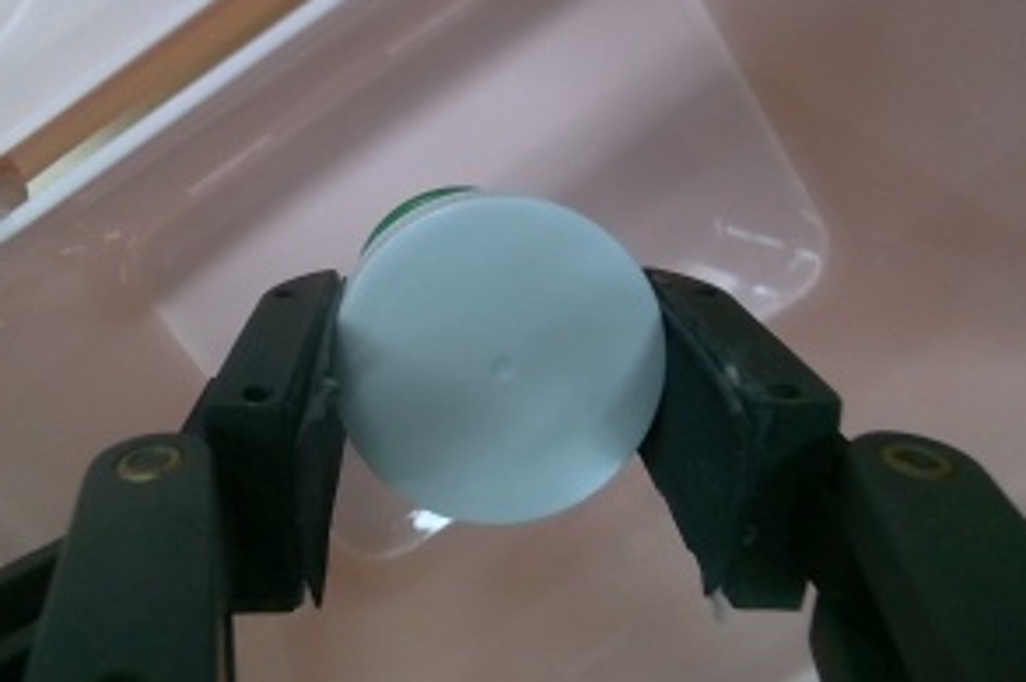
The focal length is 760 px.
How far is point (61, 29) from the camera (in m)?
0.137
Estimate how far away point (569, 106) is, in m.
0.248
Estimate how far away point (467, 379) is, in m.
0.084
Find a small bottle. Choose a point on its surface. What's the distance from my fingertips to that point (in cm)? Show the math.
Where the fingertips would meet: pixel (481, 334), depth ≈ 11.4 cm
Small bottle: pixel (505, 354), depth ≈ 8.4 cm
Ahead = object depth − fingertip depth = 8.4 − 11.4 = -3.0 cm
Right of the fingertips ≈ 0.0 cm
Down from the fingertips ≈ 0.0 cm
Distance = √(ahead² + right² + down²) = √((-3.0)² + 0.0² + 0.0²) = 3.0 cm
